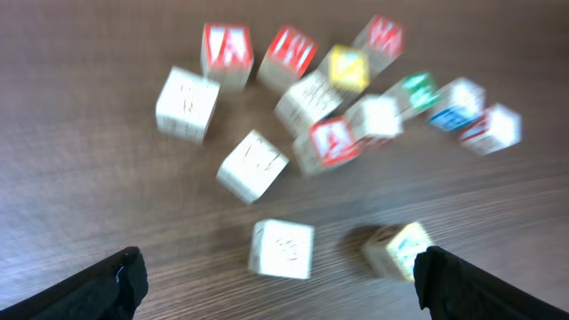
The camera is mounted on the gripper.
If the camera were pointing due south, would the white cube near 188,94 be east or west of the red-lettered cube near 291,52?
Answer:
east
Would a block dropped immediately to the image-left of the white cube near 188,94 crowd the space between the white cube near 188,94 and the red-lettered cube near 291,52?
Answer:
no
